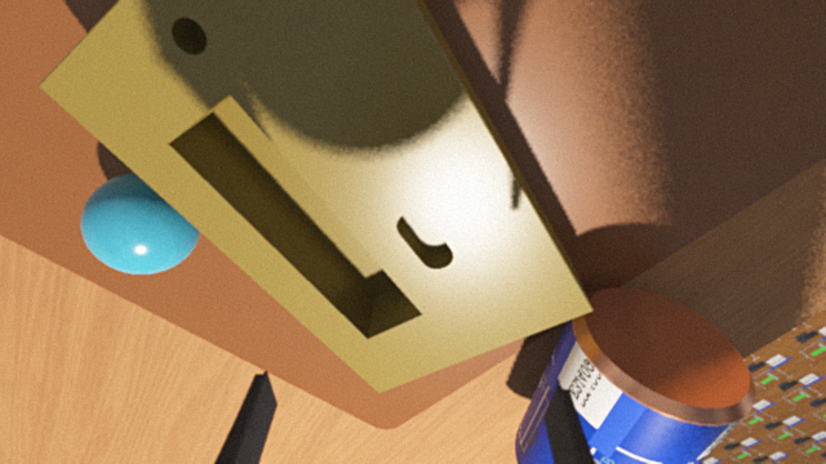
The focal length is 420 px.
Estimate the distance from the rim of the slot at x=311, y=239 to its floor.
0.028 m

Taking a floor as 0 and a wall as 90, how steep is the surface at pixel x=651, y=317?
90 deg

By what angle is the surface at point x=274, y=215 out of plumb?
0 deg

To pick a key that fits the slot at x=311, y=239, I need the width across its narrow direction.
0.030 m

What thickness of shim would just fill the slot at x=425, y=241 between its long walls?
0.013 m

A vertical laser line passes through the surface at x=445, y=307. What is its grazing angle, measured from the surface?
90 deg

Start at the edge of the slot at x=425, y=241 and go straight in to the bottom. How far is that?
0.010 m

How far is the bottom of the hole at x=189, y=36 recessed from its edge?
0.013 m

